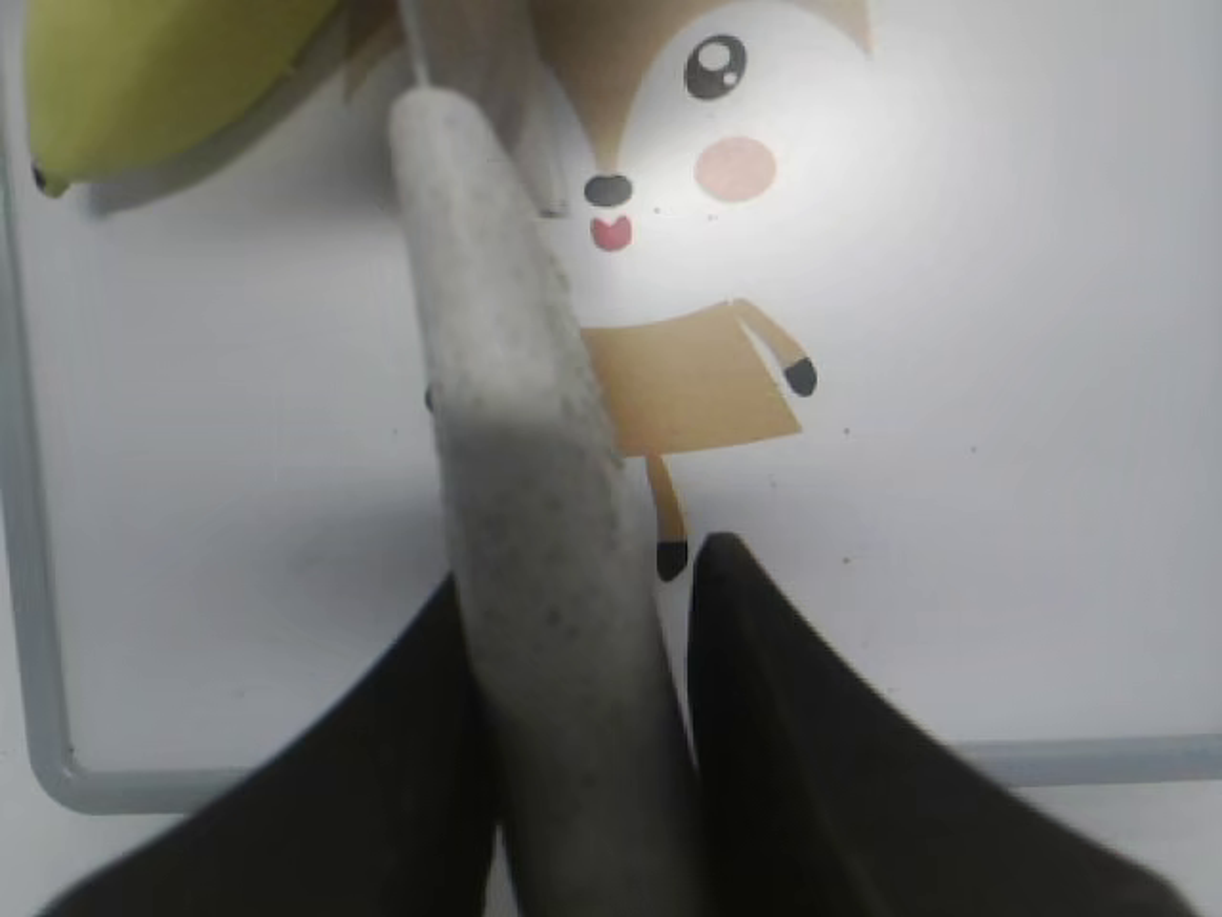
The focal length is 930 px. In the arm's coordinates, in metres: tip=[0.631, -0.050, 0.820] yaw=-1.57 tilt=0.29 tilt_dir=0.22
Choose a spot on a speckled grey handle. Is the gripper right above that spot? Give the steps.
Speckled grey handle: pixel (526, 514)
Spot straight below the gripper: (605, 619)
Error right in the picture ≈ -0.005 m
Error up in the picture ≈ 0.021 m
Picture right, in the arm's axes = (cos(yaw), sin(yaw)) = (cos(-1.57), sin(-1.57)) = (0.001, -1.000)
Picture up, in the arm's axes = (-sin(yaw), cos(yaw)) = (1.000, 0.001)
Move = error right × picture right + error up × picture up = -0.005 × (0.001, -1.000) + 0.021 × (1.000, 0.001) = (0.021, 0.005) m
New position = tip + move = (0.631, -0.050) + (0.021, 0.005) = (0.652, -0.045) m
Distance to move = √(0.021² + 0.005²) = 0.022 m
Lined up (within 0.02 m)? 0.022 ≥ 0.02, so no
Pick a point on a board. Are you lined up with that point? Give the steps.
Board: pixel (1070, 478)
Spot straight below the gripper: (605, 619)
Error right in the picture ≈ 0.077 m
Error up in the picture ≈ 0.010 m
Picture right, in the arm's axes = (cos(yaw), sin(yaw)) = (cos(-1.57), sin(-1.57)) = (0.001, -1.000)
Picture up, in the arm's axes = (-sin(yaw), cos(yaw)) = (1.000, 0.001)
Move = error right × picture right + error up × picture up = 0.077 × (0.001, -1.000) + 0.010 × (1.000, 0.001) = (0.010, -0.077) m
New position = tip + move = (0.631, -0.050) + (0.010, -0.077) = (0.641, -0.127) m
Distance to move = √(0.010² + (-0.077)²) = 0.078 m
Lined up (within 0.02 m)? 0.078 ≥ 0.02, so no
